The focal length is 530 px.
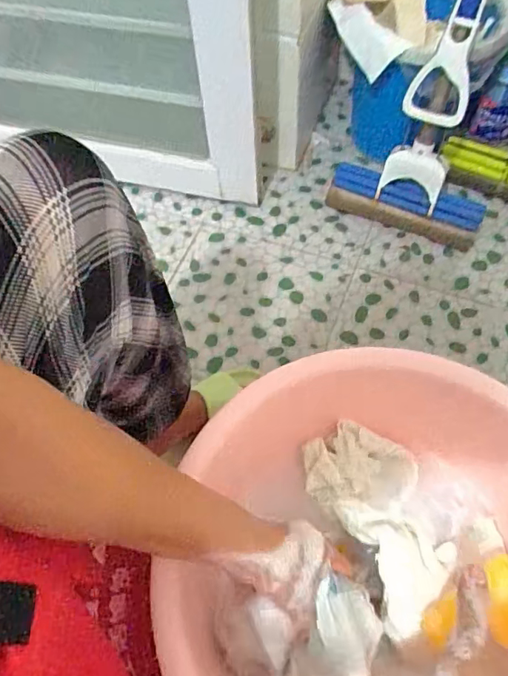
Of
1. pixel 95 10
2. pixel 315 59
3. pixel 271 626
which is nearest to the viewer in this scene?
pixel 271 626

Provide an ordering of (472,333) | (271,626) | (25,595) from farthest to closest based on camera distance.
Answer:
(472,333) → (271,626) → (25,595)

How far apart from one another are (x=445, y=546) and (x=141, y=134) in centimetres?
82.7

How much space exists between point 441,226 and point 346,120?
349mm

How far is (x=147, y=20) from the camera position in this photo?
768mm

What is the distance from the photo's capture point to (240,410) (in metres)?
0.518

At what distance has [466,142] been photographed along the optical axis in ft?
3.310

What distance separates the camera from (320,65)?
45.18 inches

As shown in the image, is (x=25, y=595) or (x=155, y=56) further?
(x=155, y=56)

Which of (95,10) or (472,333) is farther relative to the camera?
(472,333)

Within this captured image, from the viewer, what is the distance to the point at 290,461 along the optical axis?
0.593 m

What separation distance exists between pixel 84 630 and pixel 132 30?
2.586ft

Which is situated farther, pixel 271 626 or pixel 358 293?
pixel 358 293

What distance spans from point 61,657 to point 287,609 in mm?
167

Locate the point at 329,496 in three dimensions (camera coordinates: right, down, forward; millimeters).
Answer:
(81, 170, 571)

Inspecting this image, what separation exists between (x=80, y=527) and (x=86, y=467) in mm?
47

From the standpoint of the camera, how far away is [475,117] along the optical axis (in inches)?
40.46

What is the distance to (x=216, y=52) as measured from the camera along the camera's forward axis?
0.789 m

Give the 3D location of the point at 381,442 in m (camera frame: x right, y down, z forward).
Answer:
(0.141, 0.116, 0.588)

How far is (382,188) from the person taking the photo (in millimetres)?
945

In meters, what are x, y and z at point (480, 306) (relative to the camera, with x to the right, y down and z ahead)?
(0.385, -0.053, 0.905)

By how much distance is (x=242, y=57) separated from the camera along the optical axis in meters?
0.797

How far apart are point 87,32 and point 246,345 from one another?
21.57 inches
